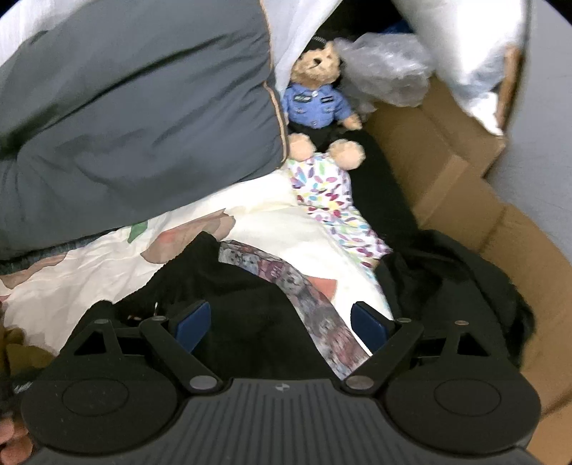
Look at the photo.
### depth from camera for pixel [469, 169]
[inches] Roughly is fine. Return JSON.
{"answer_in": 13}

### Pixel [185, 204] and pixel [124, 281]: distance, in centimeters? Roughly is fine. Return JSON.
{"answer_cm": 16}

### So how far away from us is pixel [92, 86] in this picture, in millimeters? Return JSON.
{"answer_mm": 252}

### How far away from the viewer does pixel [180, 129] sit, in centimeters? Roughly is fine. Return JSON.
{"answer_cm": 33}

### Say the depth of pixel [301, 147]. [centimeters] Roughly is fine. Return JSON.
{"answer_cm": 45}

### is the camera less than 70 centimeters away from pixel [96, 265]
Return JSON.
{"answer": true}

